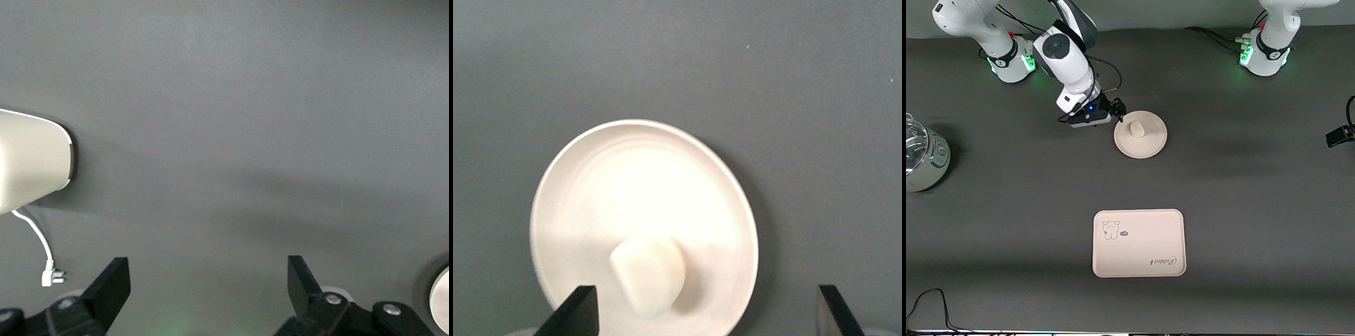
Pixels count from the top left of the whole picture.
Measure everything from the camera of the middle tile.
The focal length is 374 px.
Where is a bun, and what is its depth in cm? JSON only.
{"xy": [647, 276], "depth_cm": 28.8}
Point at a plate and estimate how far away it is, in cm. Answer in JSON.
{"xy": [703, 175], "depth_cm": 29.6}
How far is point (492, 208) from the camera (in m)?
0.356
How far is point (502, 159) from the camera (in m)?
0.349
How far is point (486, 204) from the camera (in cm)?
35.8
